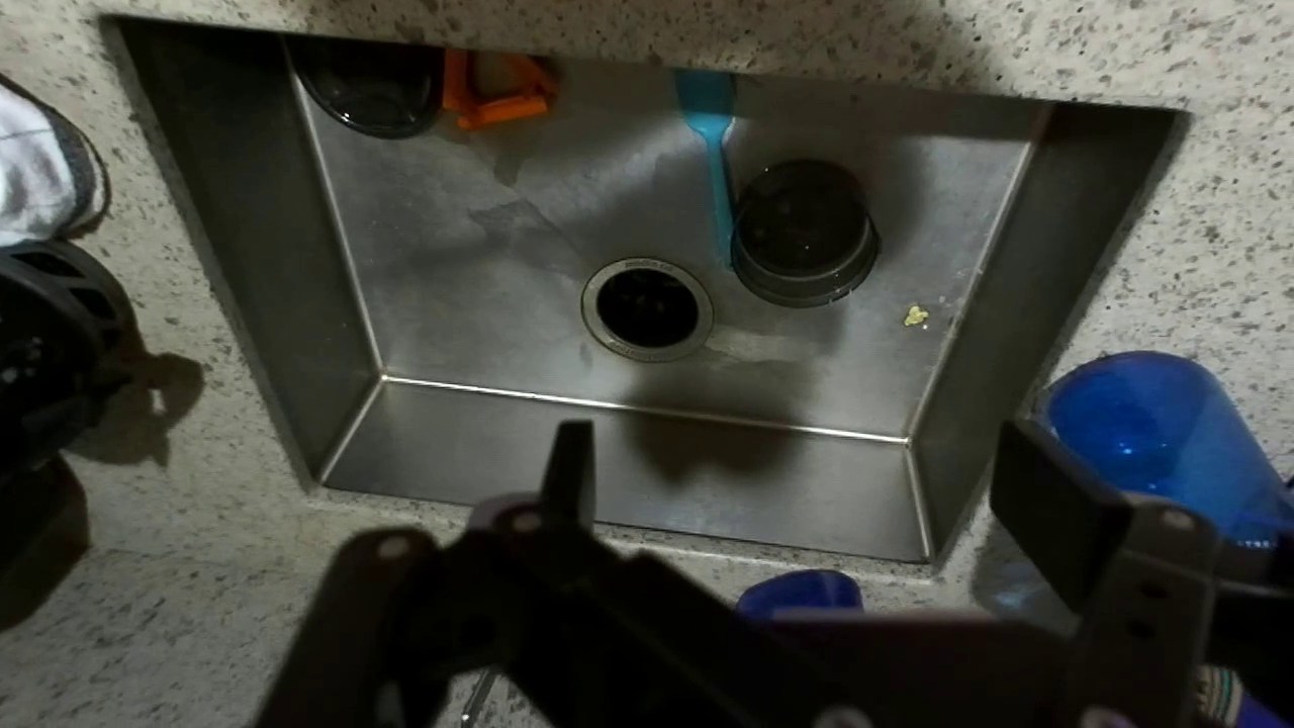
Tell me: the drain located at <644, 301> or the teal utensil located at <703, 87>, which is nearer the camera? The teal utensil
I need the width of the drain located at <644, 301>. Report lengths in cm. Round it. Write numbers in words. Eleven centimetres
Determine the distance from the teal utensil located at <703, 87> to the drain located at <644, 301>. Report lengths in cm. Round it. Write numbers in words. Twenty centimetres
